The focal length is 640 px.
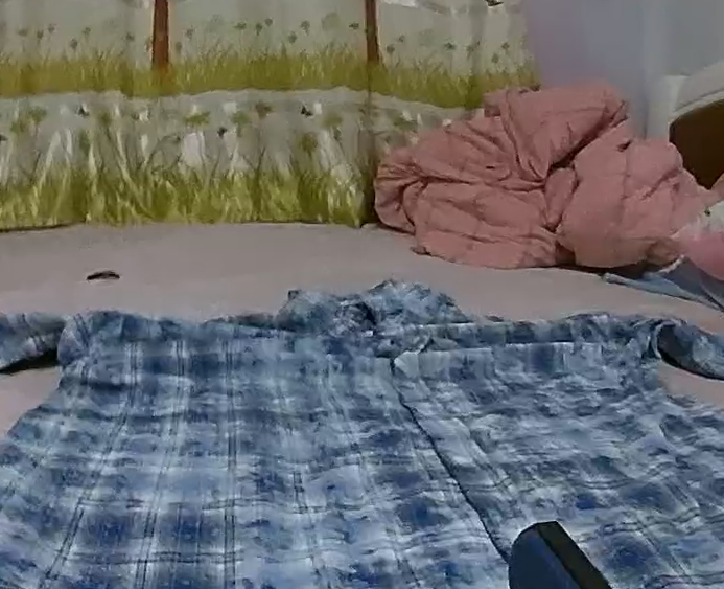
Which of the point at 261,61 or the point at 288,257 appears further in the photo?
the point at 261,61

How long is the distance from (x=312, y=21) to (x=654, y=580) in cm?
138.6

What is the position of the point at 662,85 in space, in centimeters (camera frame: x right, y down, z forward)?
(89.4, -60.5, 165.9)

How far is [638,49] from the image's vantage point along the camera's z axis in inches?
66.76

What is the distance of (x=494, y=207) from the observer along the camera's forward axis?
4.291 ft

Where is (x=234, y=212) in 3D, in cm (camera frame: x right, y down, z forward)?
(-30.8, -20.1, 154.9)

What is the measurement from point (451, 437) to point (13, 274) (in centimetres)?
83.9

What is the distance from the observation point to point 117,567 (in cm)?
28.9

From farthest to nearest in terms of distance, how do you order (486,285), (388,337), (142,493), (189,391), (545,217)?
(545,217)
(486,285)
(388,337)
(189,391)
(142,493)

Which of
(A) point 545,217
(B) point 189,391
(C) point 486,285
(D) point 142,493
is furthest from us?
(A) point 545,217

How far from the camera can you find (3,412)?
18.18 inches

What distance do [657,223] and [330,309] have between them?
0.68m

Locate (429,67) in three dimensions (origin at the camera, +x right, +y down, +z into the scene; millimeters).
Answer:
(187, -571, 1559)

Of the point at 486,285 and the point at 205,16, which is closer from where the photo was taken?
the point at 486,285

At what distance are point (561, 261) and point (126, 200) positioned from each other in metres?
1.02

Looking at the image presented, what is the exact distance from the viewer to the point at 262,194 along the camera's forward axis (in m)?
1.55

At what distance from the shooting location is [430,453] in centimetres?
45.1

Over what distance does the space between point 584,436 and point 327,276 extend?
62.0cm

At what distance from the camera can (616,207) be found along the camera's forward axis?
1.11 metres

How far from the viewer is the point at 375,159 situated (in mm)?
1549

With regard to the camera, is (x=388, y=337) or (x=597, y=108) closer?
(x=388, y=337)

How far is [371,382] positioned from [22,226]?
1170mm

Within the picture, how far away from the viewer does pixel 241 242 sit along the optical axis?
4.232ft
